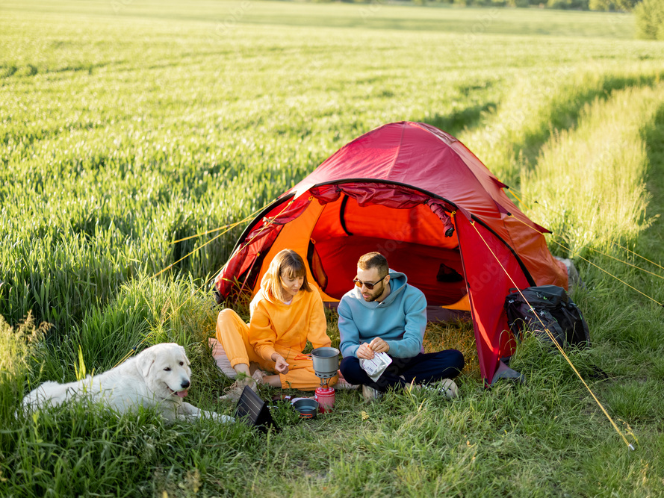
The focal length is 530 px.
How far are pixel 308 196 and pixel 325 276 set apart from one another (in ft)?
4.30

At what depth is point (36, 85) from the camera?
15169 mm

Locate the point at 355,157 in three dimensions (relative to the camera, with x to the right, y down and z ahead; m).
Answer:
(0.24, -0.94, 5.43)

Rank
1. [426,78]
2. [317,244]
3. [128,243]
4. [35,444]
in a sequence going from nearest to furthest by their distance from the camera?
[35,444] → [128,243] → [317,244] → [426,78]

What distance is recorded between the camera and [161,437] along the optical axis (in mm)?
3120

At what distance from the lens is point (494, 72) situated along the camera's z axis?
24.2m

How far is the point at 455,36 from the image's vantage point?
1854 inches

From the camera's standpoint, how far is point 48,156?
8424mm

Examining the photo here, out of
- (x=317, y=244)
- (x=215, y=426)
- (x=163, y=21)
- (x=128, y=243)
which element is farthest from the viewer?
(x=163, y=21)

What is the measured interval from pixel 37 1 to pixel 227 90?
4482 cm

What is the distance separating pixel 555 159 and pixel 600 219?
3.08 metres

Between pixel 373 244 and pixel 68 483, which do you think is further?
pixel 373 244

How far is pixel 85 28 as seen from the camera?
3067 centimetres

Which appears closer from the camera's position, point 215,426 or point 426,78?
point 215,426

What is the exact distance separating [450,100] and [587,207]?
1057cm

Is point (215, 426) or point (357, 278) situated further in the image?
point (357, 278)

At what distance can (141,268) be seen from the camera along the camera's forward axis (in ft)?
16.4

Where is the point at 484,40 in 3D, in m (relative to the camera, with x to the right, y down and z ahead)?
(12.39, -16.95, 43.51)

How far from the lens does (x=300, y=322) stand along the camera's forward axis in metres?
4.38

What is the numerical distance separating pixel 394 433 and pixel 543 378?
1.34m

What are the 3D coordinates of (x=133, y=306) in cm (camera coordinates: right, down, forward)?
(-161, 47, 429)

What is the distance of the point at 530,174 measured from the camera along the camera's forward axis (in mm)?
9250

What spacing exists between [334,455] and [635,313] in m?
3.50
